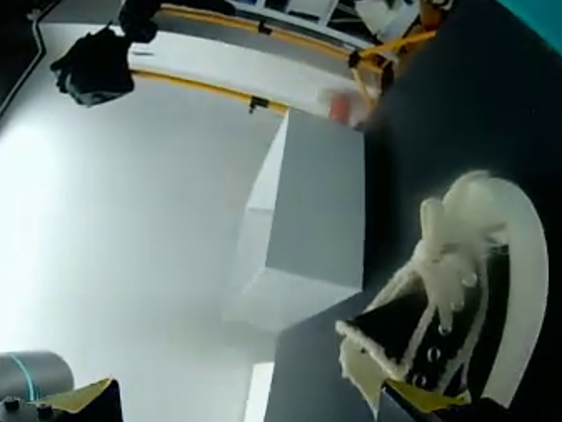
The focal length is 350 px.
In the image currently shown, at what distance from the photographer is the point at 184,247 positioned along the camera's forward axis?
172.6cm

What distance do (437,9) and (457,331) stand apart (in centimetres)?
186.0

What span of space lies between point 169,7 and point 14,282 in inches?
70.42

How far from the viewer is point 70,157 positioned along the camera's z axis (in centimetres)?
174.8

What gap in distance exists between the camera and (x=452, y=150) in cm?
34.4

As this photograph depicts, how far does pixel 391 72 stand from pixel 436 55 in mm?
1981

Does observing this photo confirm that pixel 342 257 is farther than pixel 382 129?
No

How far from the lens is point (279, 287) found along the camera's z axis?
0.500 metres

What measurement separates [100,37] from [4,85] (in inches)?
45.29

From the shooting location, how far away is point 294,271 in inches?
17.66

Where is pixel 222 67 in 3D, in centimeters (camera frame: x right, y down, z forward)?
(-36.5, -96.0, 218.2)

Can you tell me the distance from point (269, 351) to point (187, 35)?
1912 mm

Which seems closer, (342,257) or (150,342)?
(342,257)

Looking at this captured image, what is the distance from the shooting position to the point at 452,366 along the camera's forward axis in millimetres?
179

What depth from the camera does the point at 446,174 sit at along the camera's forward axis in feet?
1.139

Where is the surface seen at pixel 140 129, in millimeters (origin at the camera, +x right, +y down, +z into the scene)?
(-814, -506, 1942)

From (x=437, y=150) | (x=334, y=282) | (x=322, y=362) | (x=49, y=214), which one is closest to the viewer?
(x=437, y=150)

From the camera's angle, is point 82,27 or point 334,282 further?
point 82,27

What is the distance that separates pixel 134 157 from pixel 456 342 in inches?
76.75

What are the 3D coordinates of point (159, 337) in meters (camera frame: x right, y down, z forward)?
(-0.572, 0.588, 1.511)

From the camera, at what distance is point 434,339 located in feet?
0.598

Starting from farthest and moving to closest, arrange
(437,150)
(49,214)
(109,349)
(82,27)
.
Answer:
1. (82,27)
2. (49,214)
3. (109,349)
4. (437,150)

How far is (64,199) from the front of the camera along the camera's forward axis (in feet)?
5.376
